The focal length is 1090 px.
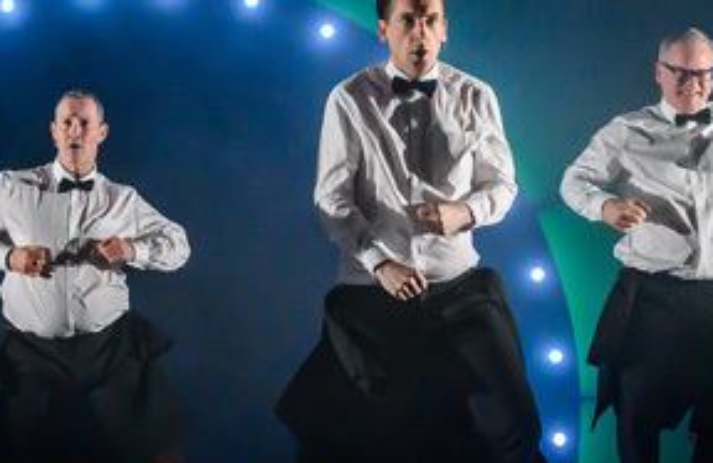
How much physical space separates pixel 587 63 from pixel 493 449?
364 centimetres

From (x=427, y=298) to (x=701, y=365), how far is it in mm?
1587

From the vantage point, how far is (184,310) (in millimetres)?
6610

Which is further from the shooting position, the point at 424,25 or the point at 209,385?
the point at 209,385

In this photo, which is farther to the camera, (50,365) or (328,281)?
(328,281)

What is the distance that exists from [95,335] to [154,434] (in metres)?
0.46

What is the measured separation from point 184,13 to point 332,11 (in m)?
0.93

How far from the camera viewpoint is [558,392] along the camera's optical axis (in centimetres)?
679

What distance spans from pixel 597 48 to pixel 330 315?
11.6 ft

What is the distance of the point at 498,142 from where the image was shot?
368 centimetres

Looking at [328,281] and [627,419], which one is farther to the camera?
[328,281]

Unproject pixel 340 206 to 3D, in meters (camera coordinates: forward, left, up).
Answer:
(3.47, 0.06, 0.08)

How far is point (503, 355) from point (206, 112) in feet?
12.2

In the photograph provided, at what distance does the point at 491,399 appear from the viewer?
3.37 m

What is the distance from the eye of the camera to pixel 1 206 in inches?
180

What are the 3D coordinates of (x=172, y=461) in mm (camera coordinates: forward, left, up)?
(4238, 724, -900)

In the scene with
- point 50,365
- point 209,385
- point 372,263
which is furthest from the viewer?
point 209,385

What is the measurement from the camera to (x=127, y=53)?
6619mm

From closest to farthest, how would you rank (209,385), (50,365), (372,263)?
(372,263), (50,365), (209,385)

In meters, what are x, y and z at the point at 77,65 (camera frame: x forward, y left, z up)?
(6.58, 1.73, 1.03)

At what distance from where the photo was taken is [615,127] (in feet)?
16.3

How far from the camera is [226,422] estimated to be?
6.62 metres

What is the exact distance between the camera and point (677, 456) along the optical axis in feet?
22.1
